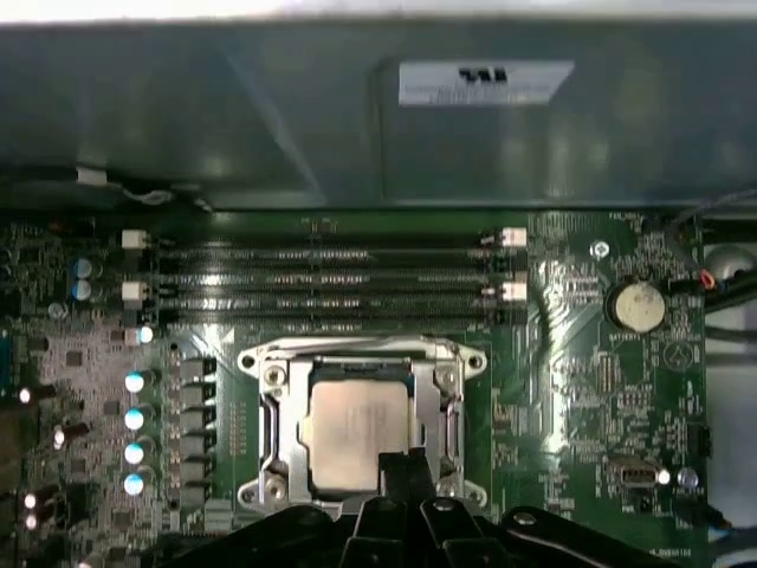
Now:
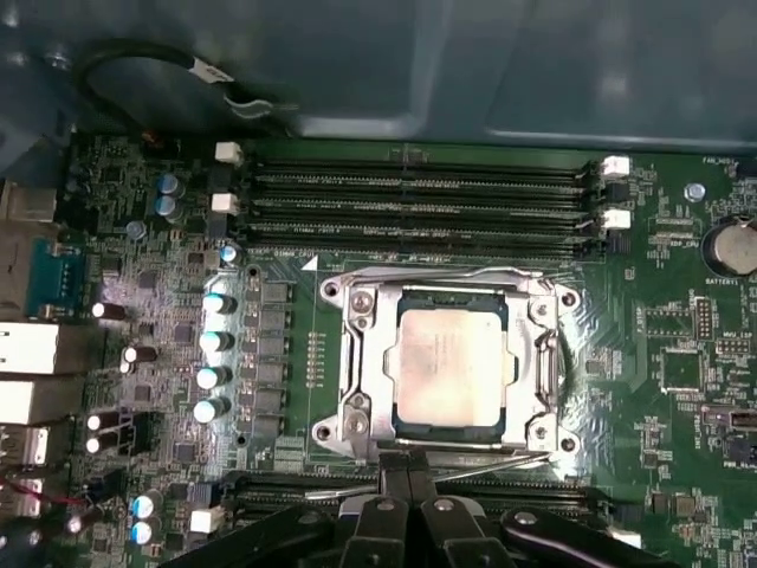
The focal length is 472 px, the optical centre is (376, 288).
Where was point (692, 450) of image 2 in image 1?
[593, 497]
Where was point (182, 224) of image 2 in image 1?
[103, 302]
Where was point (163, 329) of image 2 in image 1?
[93, 404]
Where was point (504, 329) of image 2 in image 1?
[410, 396]
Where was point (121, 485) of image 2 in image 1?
[65, 551]
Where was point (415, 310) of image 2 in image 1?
[326, 381]
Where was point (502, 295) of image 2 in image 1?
[409, 362]
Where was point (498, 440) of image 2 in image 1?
hidden
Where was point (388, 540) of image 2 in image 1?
on the gripper
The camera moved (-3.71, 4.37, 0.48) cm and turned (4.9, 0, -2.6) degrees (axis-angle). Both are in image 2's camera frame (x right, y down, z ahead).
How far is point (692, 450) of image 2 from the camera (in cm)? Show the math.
In image 1: (593, 497)
Lens distortion: small
Corrected for the turn = (593, 497) rotated by (-4.9, 0, 2.6) degrees = (592, 558)
Parallax in y = 558 - 450 = 108 px
Pixels from centre = 558 - 288 = 270 px
Depth = (focal length * move down - pixels from centre * move ahead) / parallax = (472 * 4.37 - 270 * 0.48) / 108 = (2062.64 - 129.6) / 108 = 1933.04 / 108 = 17.9 cm
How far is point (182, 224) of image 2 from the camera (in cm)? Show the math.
In image 1: (103, 302)
Lens distortion: small
Corrected for the turn = (103, 302) rotated by (-4.9, 0, 2.6) degrees = (100, 330)
Parallax in y = 330 - 224 = 106 px
Pixels from centre = 330 - 288 = 42 px
Depth = (focal length * move down - pixels from centre * move ahead) / parallax = (472 * 4.37 - 42 * 0.48) / 106 = (2062.64 - 20.16) / 106 = 2042.48 / 106 = 19.3 cm
